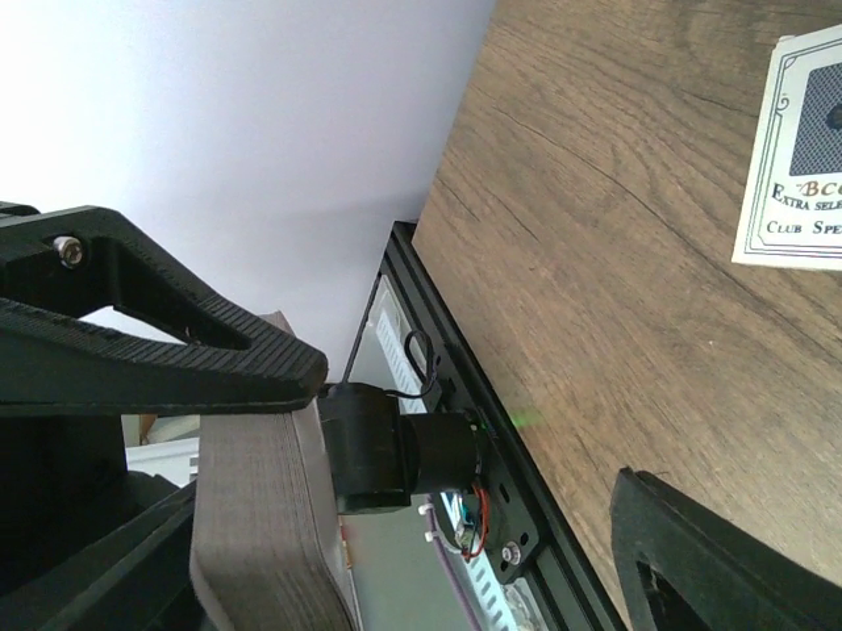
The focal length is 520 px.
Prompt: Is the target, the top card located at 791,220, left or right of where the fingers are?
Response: Right

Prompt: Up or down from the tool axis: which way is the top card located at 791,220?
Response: Up

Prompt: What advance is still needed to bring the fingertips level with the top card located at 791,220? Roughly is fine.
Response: Around 13 cm

